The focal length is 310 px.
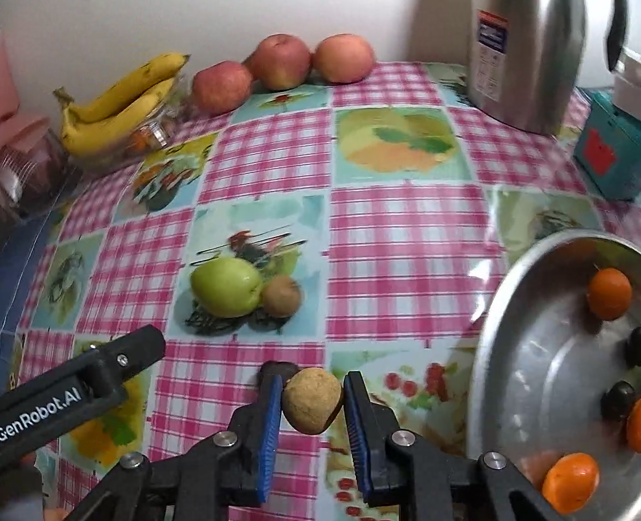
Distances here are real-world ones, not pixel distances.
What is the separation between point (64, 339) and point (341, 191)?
306 millimetres

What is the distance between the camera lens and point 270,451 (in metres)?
0.073

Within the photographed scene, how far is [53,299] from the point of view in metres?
0.258

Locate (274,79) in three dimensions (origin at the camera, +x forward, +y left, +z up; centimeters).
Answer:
(33.5, 5.5, 22.9)

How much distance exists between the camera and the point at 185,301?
21.7 cm

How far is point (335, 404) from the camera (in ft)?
0.374

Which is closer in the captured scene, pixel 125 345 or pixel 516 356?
pixel 125 345

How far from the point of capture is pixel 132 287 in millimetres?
236

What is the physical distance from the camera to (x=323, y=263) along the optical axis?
8.28 inches

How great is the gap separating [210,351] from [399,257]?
0.143 metres

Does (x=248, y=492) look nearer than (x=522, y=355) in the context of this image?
Yes

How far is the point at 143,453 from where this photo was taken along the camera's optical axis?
160 millimetres

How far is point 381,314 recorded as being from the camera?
18.5 centimetres

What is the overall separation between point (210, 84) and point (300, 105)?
11.6 cm

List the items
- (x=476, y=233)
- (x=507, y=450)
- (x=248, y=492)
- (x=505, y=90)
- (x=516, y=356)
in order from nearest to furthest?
(x=248, y=492) → (x=507, y=450) → (x=516, y=356) → (x=476, y=233) → (x=505, y=90)

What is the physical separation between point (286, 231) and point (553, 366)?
21.1 centimetres

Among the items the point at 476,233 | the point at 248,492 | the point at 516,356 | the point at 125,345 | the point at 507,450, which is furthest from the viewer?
the point at 476,233

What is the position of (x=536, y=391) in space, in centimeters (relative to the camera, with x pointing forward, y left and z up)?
(14.0, -13.3, -7.3)

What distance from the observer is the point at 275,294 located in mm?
180

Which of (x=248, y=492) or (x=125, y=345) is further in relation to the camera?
(x=125, y=345)

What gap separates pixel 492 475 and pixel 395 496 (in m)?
0.027

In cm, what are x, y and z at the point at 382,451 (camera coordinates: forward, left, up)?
(7.1, -1.8, -5.1)

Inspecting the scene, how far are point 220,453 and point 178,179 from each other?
11.52 inches
